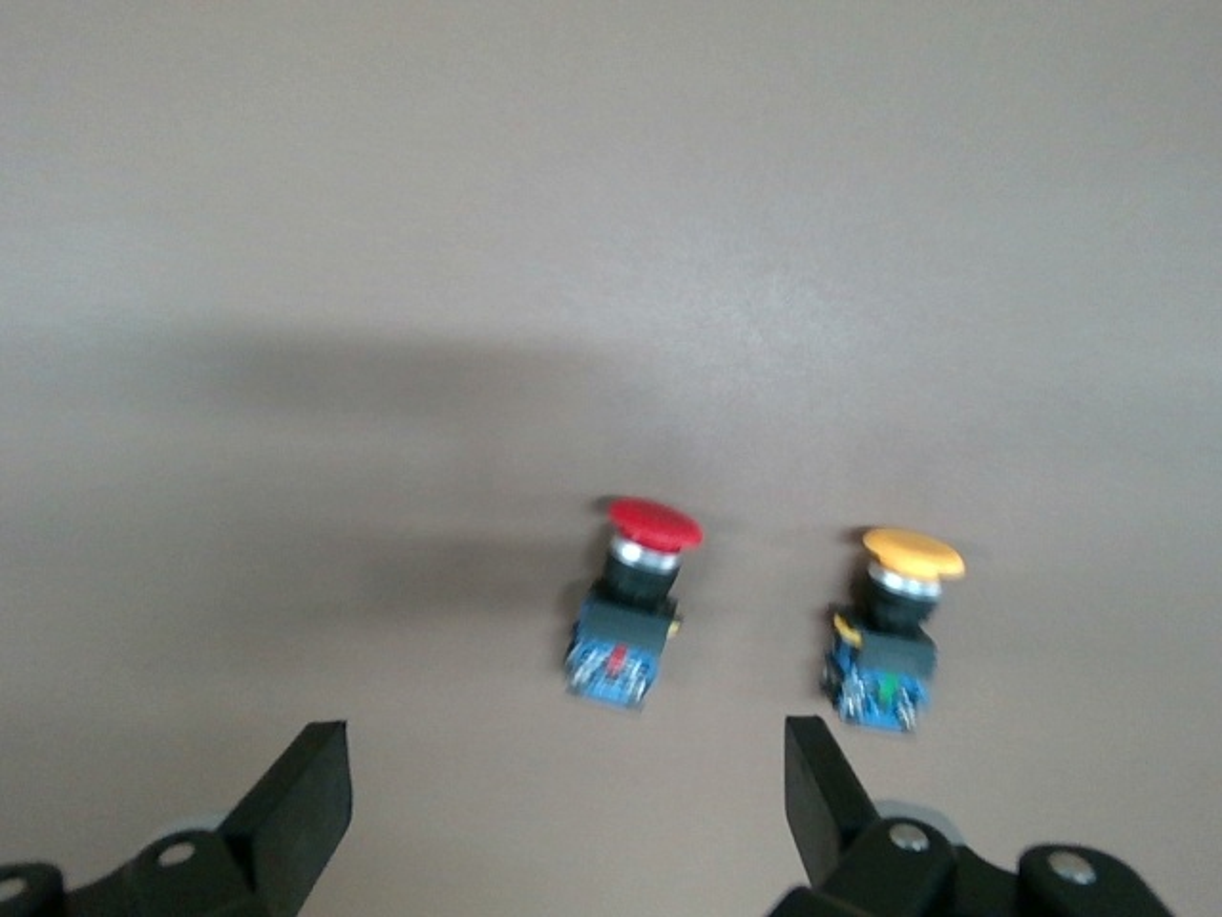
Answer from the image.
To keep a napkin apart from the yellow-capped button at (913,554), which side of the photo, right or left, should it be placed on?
left

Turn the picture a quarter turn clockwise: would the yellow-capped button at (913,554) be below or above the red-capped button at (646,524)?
below

